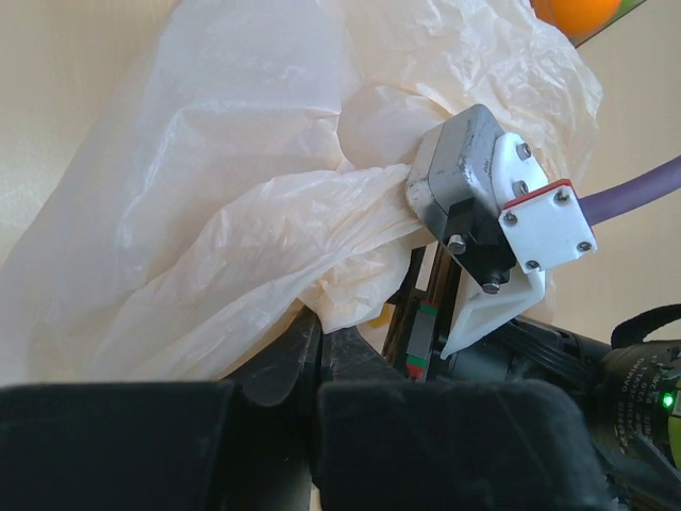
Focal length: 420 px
Q1. The surface at x=73, y=134: less than 20 inches from camera?
A1. yes

Q2. Compute the depth of the surface at x=308, y=312 in camera coordinates. In inches, please. Roughly is fine. Use a full sentence.
A2. The surface at x=308, y=312 has a depth from the camera of 5 inches.

Q3. Is the surface at x=474, y=257 in excess of 9 inches from the lens?
A3. no

Q4. What's the distance to the surface at x=616, y=87 from the camera position (inches)? Roughly is fine. Use a full sentence.
A4. Relative to the camera, the surface at x=616, y=87 sits at a depth of 19 inches.

Q5. Which is closer to the camera if you compare the surface at x=621, y=247 and the surface at x=460, y=236? Use a full sentence.
A5. The surface at x=621, y=247 and the surface at x=460, y=236 differ in depth, and the closer of them is the surface at x=460, y=236.

